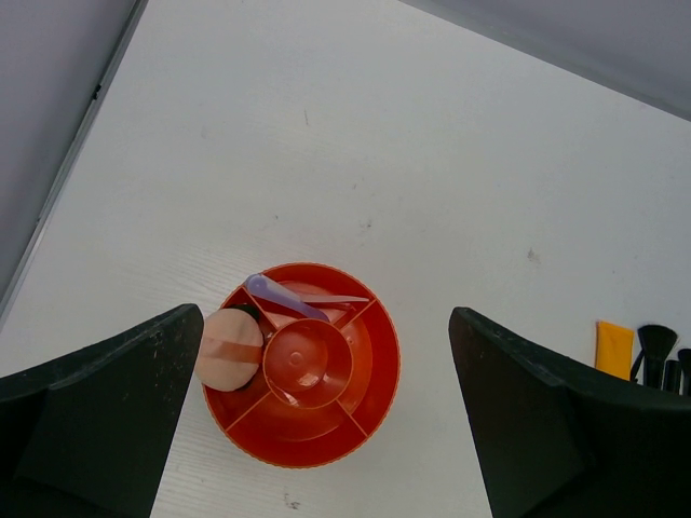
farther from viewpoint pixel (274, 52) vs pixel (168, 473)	Pixel (274, 52)
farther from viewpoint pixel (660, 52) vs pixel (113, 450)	Pixel (660, 52)
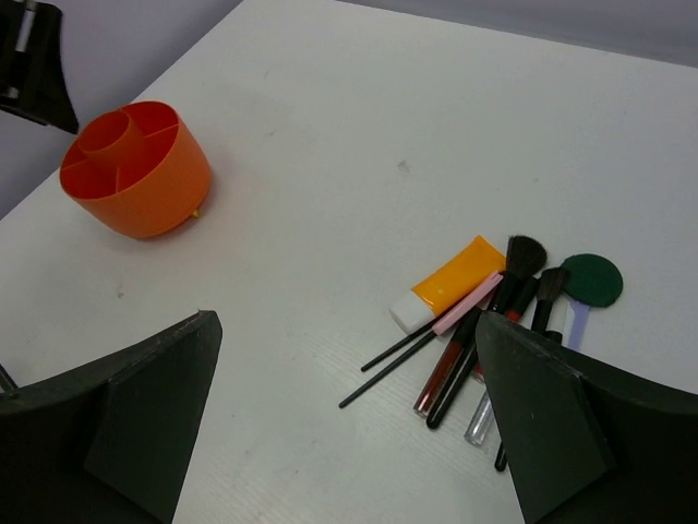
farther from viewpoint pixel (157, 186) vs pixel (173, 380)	Pixel (157, 186)
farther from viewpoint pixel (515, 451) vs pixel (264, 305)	Pixel (264, 305)
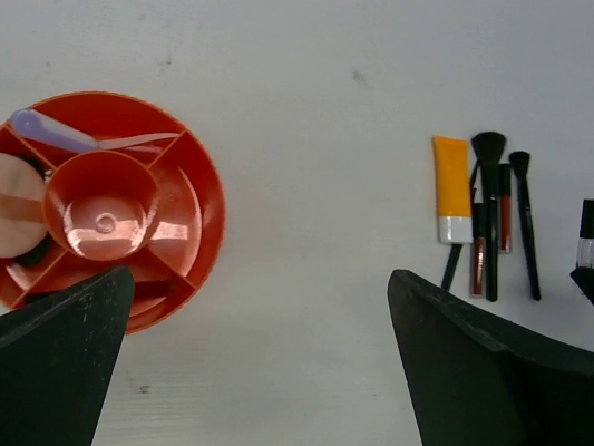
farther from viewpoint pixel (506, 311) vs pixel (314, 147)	Pixel (506, 311)
